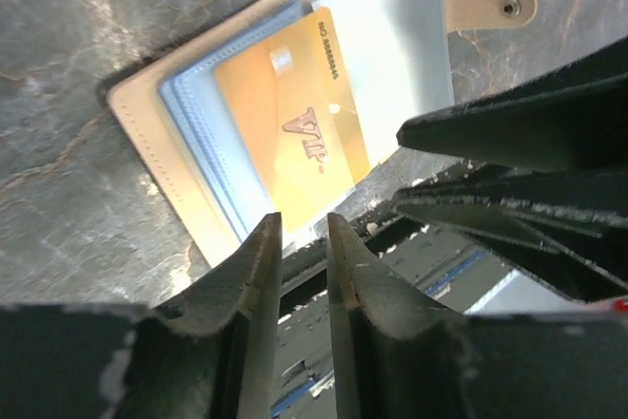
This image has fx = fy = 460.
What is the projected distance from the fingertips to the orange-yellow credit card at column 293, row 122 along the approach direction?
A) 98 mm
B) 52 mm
B) 52 mm
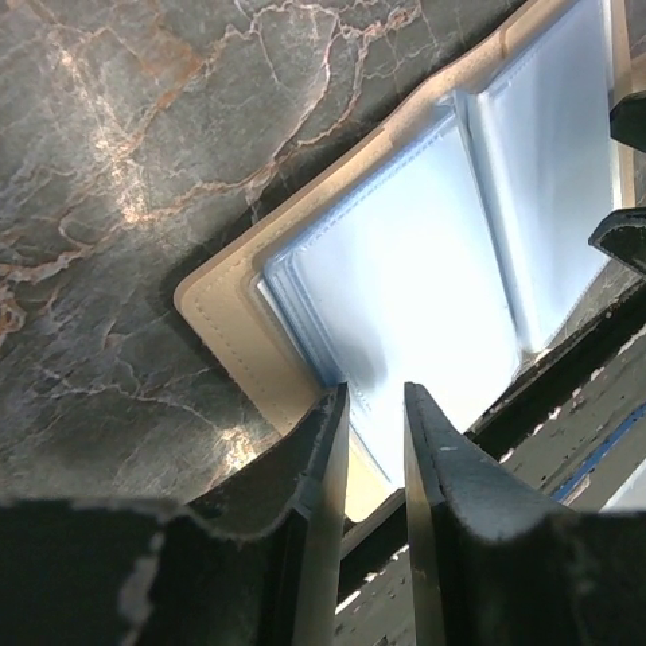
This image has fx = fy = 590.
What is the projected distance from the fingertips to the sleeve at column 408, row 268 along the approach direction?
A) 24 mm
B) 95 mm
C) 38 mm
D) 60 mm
A) 24 mm
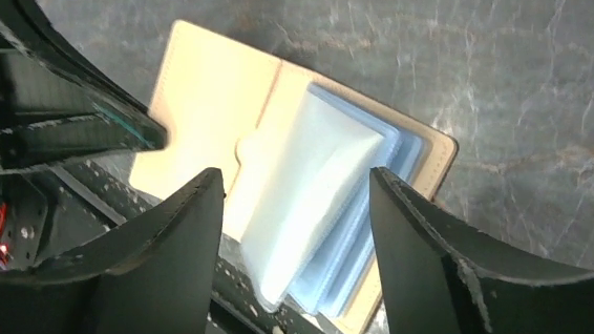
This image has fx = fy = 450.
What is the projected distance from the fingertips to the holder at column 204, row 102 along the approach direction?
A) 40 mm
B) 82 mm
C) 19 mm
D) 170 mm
B) 82 mm
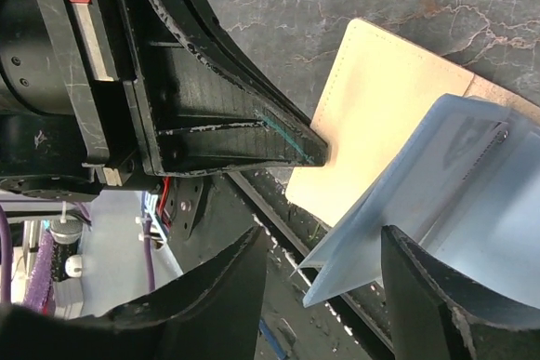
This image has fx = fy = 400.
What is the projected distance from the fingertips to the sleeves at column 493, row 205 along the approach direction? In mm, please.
19 mm.
